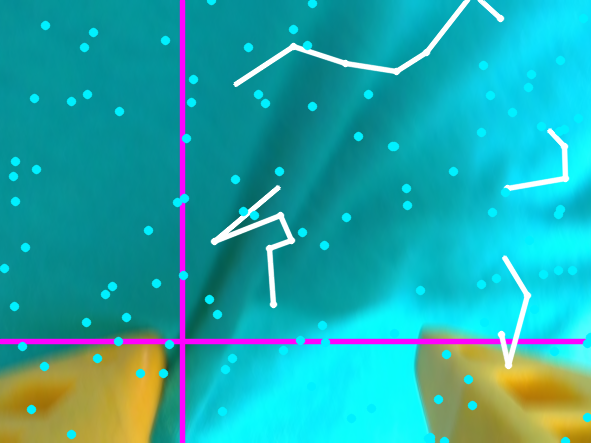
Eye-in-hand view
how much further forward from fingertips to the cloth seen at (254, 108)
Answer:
0.4 inches
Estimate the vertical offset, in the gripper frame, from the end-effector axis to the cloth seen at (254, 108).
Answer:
up by 2.1 inches
